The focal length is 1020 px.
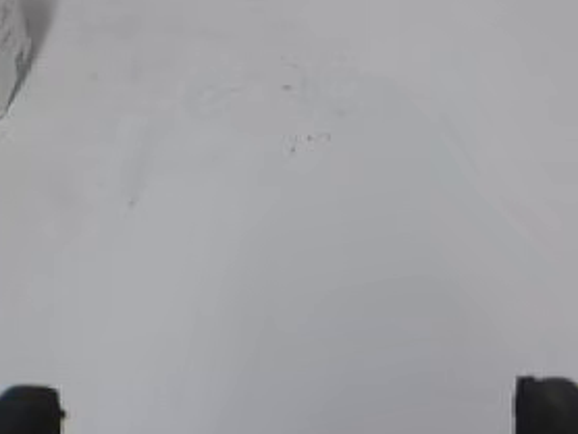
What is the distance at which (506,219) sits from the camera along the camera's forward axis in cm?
44.6

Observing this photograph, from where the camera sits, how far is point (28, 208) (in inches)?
17.10

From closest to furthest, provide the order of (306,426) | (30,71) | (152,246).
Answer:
(306,426) → (152,246) → (30,71)

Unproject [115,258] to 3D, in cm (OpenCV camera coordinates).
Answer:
(-7.2, 1.7, 42.1)

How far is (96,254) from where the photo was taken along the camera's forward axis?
42.2 centimetres

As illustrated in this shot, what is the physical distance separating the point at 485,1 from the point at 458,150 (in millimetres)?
106

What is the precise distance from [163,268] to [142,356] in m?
0.042

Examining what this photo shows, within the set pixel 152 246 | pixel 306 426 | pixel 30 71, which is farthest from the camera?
pixel 30 71

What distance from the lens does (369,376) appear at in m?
0.394

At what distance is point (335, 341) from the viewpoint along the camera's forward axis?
0.403m

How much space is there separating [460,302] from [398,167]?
0.075 meters

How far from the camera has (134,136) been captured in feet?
1.516

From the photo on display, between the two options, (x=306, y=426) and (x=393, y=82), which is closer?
(x=306, y=426)

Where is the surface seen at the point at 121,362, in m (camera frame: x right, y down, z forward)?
(-0.064, 0.056, 0.392)

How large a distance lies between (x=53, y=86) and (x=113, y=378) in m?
0.158

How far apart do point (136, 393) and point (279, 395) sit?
0.054m

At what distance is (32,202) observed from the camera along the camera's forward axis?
17.16 inches

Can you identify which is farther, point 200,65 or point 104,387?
point 200,65

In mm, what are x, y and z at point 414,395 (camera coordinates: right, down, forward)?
(48, 69, 390)

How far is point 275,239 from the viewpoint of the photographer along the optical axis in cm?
43.1

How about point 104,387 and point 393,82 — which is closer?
point 104,387

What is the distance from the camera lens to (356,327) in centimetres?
40.7

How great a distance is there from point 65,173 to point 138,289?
0.070m
